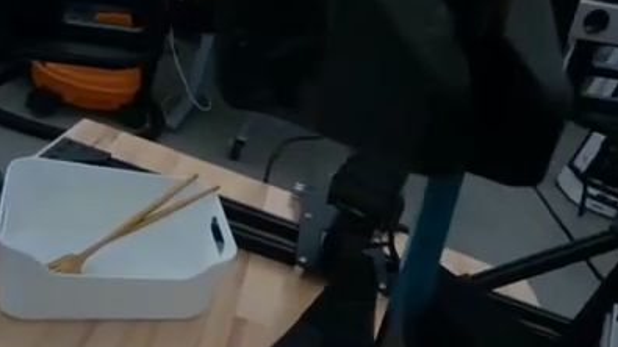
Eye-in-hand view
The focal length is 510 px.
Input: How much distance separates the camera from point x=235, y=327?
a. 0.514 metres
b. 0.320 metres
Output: a
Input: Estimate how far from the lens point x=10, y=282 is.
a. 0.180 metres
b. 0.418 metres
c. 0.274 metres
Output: b
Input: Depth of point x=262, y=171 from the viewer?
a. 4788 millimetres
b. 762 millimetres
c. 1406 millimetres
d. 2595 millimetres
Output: d
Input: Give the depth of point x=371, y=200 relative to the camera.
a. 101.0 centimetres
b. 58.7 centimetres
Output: b
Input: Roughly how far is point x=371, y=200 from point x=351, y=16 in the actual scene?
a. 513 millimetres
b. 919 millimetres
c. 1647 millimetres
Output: a
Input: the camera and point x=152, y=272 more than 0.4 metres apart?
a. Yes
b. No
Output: a
